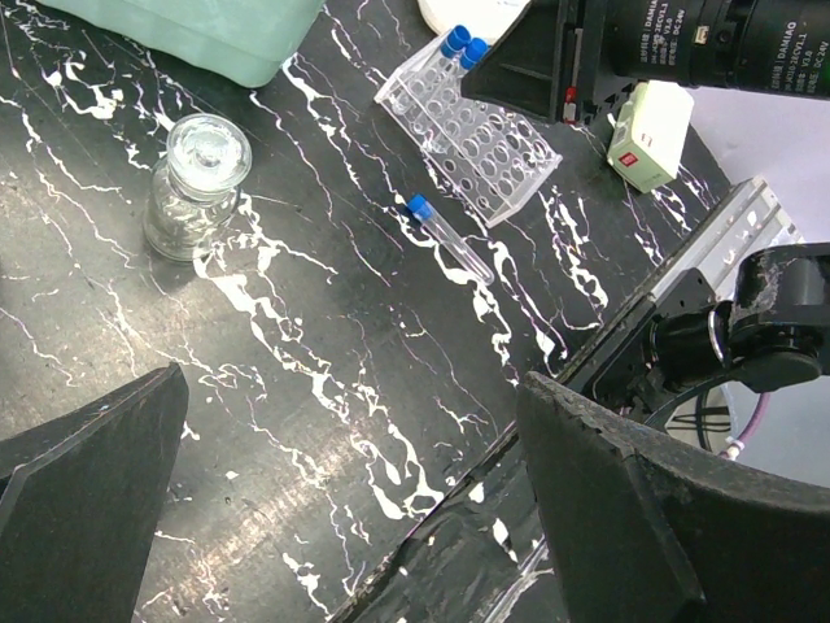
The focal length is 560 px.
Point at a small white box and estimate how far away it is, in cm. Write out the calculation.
Pixel: (646, 133)
Opposite edges: (614, 126), (683, 144)
Span in pixels = sqrt((683 - 614)^2 + (144 - 126)^2) = 71 px
True span ≈ 6.5 cm
Distance = focal length * true span / span in pixels = 560 * 6.5 / 71 = 51.3 cm
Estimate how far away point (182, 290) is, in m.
0.32
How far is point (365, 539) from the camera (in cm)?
33.0
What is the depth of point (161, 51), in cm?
34.8
